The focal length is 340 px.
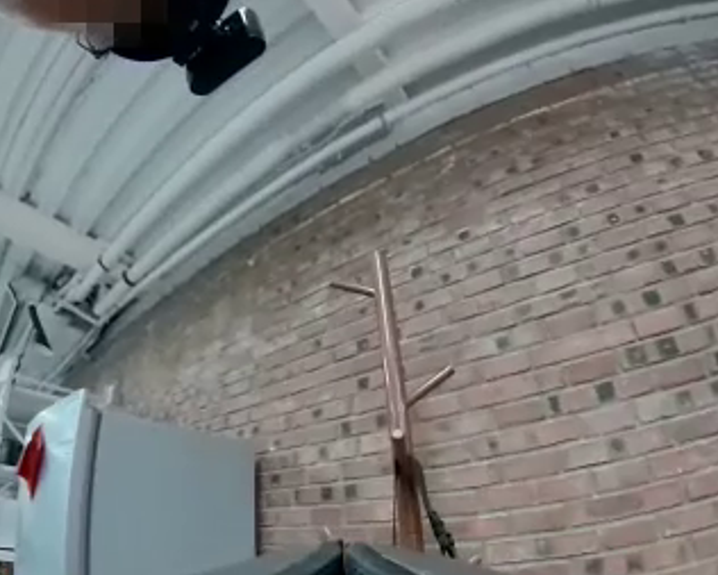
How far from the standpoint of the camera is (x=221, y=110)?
152.0cm

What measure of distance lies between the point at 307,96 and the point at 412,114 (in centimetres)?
47.6

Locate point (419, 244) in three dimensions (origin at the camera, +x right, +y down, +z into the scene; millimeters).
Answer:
(185, -136, 1077)

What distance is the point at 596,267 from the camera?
765mm

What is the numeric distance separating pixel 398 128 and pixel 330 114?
0.990 ft

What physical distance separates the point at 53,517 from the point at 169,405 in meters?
1.00

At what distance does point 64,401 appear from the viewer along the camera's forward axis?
582 millimetres

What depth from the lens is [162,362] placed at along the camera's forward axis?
1.60m

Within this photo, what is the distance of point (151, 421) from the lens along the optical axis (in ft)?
2.21

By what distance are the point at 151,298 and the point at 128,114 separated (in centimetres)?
112.3

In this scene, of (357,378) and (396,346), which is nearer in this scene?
(396,346)

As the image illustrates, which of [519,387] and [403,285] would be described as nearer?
[519,387]

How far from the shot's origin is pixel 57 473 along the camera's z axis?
47.9 centimetres

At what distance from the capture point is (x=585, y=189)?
884 mm

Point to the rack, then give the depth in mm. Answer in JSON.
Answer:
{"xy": [394, 412], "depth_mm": 475}

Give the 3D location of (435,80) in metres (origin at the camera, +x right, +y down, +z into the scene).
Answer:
(0.282, -0.776, 1.233)

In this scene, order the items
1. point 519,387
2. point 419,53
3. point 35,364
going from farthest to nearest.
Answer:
1. point 35,364
2. point 419,53
3. point 519,387

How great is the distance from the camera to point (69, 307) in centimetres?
186.7
